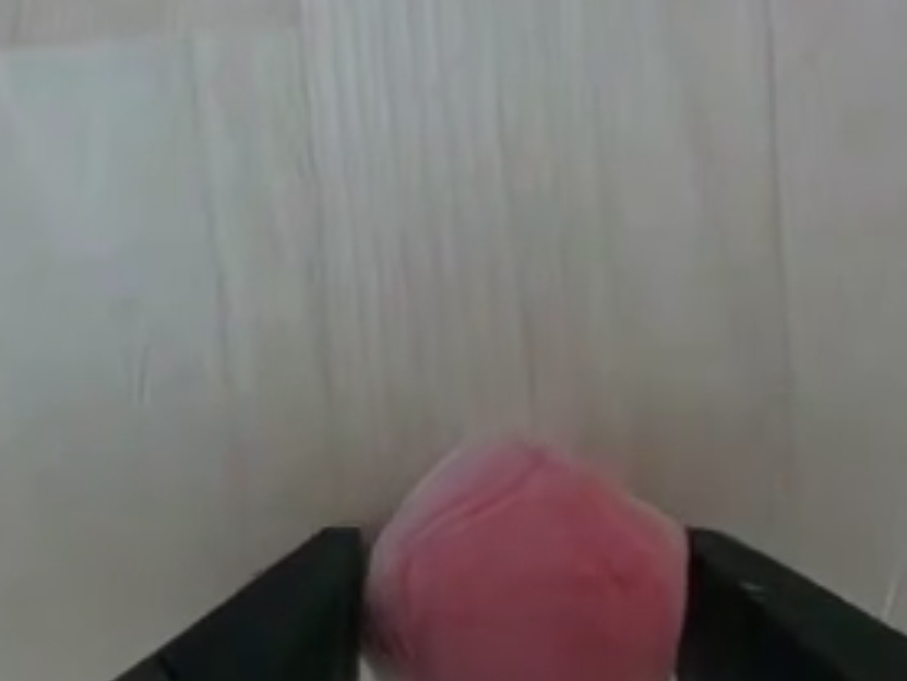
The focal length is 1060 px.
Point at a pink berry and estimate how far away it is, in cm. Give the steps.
Location: (525, 604)
Opposite edges: (369, 579), (680, 641)
Size in pixels = √((680 − 369)² + (641 − 579)²) = 317 px
True size ≈ 2.8 cm
Distance from the camera = focal length × true size ÷ size in pixels = 1060 × 2.8 ÷ 317 = 9.4 cm
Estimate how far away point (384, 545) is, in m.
0.10
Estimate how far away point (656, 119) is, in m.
0.10
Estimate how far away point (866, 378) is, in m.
0.11
